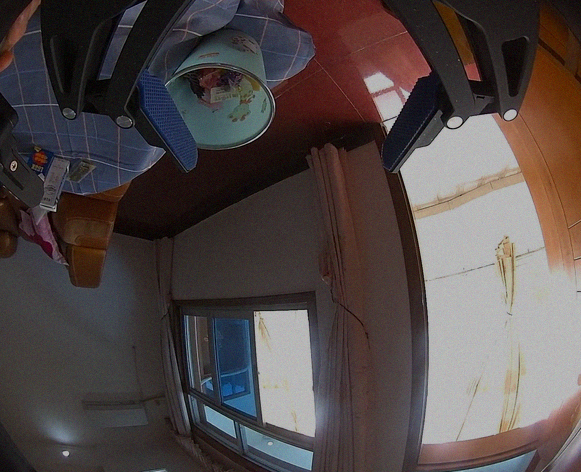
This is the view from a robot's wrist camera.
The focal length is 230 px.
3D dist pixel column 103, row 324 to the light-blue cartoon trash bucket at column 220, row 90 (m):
2.72
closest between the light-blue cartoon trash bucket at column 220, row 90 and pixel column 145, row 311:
light-blue cartoon trash bucket at column 220, row 90
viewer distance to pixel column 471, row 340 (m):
0.82
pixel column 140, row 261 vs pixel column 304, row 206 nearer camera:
pixel column 304, row 206
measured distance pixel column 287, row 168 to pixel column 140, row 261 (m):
2.11
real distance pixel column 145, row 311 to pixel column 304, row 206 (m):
2.27
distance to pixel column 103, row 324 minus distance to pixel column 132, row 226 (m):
-0.54
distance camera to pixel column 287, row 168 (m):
1.52
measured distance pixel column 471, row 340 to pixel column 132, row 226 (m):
3.30
